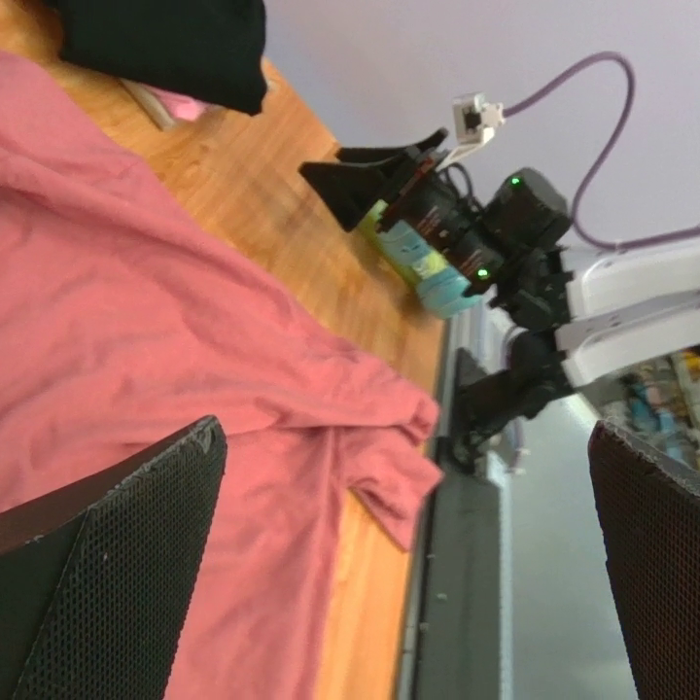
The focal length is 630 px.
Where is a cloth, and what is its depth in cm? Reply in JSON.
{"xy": [176, 45], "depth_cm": 53.0}
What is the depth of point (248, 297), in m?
0.526
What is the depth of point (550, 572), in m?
0.785
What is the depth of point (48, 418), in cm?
36.5
